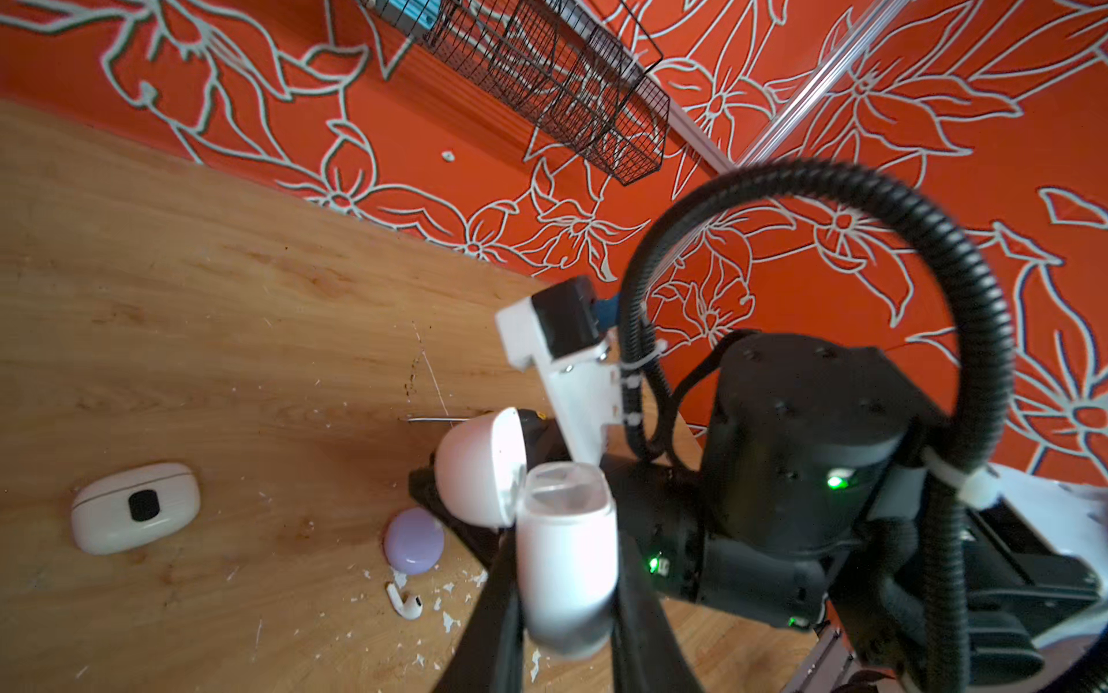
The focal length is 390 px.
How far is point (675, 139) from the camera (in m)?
0.767
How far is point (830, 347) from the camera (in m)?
0.149
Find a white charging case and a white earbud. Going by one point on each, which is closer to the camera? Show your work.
White charging case: pixel (140, 503), depth ≈ 23.9 cm
White earbud: pixel (410, 607), depth ≈ 30.5 cm
Compare the depths: 23.9 < 30.5
Answer: white charging case
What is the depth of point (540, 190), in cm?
73.0
